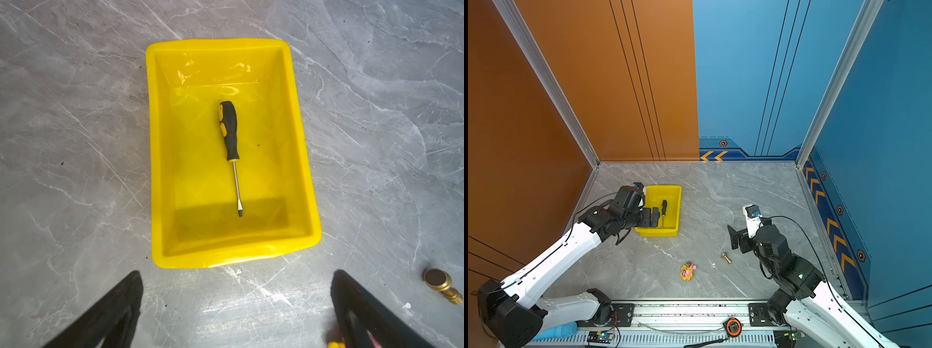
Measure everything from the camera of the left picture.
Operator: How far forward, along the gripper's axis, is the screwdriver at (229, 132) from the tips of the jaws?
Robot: Roughly 21 cm ahead of the tips.
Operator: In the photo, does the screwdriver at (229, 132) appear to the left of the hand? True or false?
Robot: True
